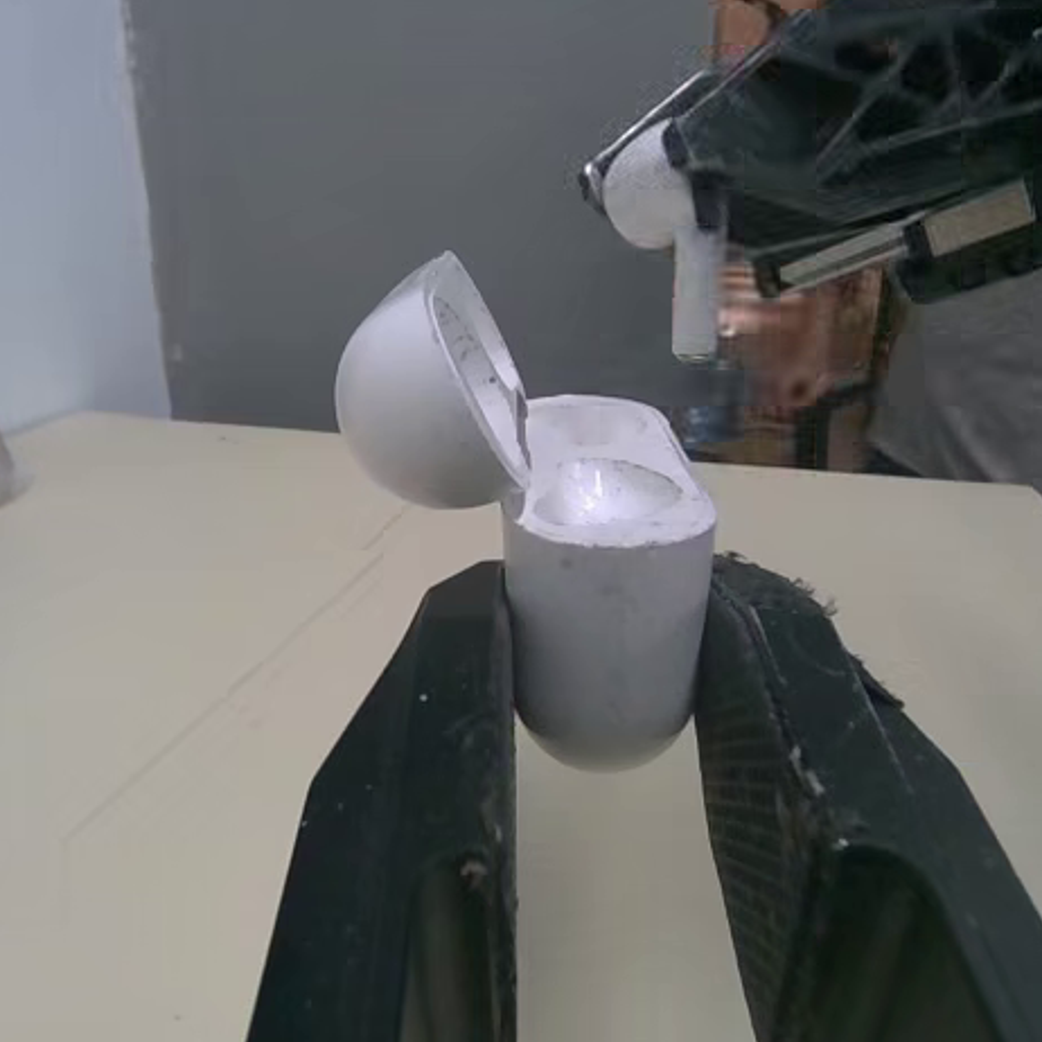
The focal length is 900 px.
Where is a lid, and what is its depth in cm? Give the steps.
Pixel: (429, 389)
Opposite edges: (381, 304), (481, 504)
Size in pixels = √((481 - 381)² + (504 - 304)²) = 224 px
Actual size ≈ 2.1 cm
Distance = focal length × actual size / size in pixels = 900 × 2.1 / 224 = 8.4 cm
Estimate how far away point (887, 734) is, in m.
0.065
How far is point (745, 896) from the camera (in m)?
0.071
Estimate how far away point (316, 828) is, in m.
0.062
